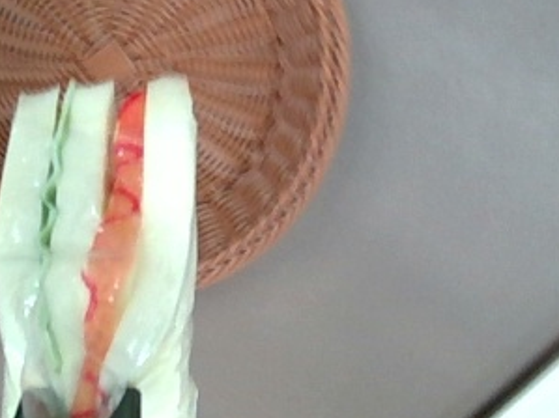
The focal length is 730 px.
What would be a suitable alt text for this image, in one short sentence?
A wrapped sandwich is held above a round brown wicker basket on a grey surface.

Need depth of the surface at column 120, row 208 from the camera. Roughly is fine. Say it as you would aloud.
Sixteen centimetres.

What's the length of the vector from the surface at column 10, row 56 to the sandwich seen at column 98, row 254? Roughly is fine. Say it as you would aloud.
Thirty-five centimetres.

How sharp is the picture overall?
Slightly soft and grainy

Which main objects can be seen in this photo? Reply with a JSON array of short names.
["sandwich", "wicker basket", "grey surface", "gripper tips"]

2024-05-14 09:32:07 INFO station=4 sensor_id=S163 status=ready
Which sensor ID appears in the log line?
S163

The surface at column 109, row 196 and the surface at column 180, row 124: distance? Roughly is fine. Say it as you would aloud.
Three centimetres.

